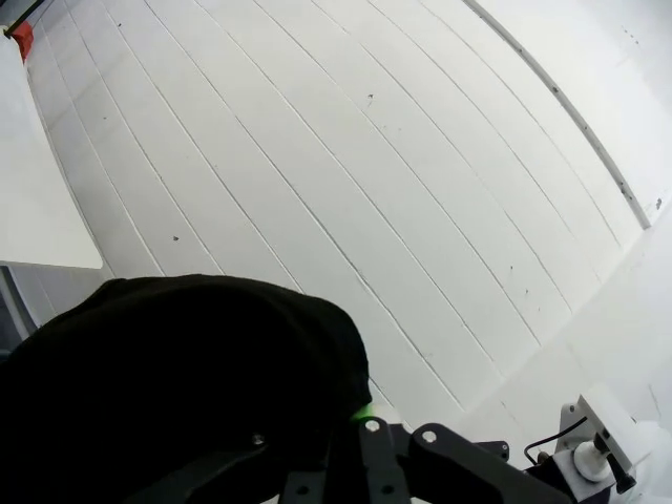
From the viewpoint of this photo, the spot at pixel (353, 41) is 137 centimetres away.
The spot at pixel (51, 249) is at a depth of 70 centimetres.
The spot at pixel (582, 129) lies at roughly 132 centimetres from the camera.
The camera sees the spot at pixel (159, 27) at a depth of 142 centimetres.
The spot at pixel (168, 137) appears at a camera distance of 139 centimetres.
